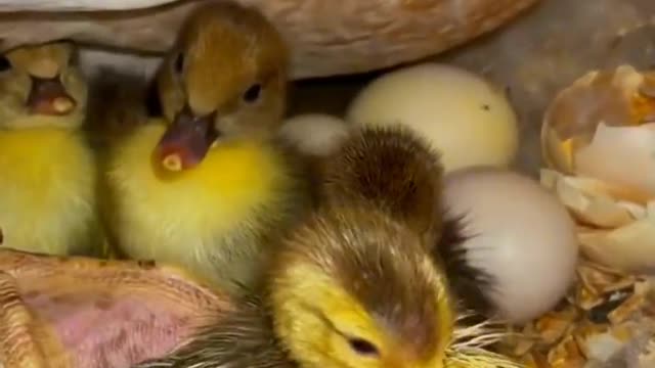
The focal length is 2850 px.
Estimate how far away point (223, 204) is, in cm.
88.8
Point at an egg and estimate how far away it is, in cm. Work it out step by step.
Pixel: (444, 112)
Edge pixels: (364, 88), (518, 137)
Size in the image = sqrt((518 - 364)**2 + (137 - 88)**2) = 162 px
Actual size ~ 5.4 cm
Depth = focal length * actual size / size in the image = 2850 * 5.4 / 162 = 95.0 cm
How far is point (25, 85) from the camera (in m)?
0.901
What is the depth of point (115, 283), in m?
0.852
